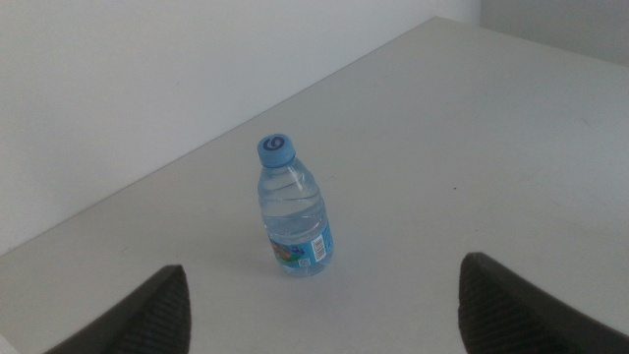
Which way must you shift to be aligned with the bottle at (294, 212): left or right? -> left
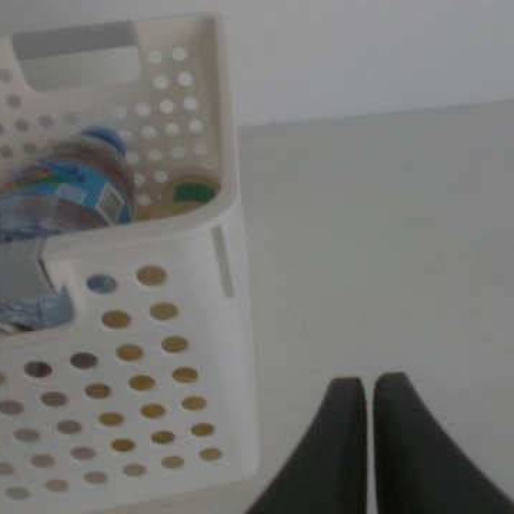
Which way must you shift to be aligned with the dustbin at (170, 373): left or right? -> left
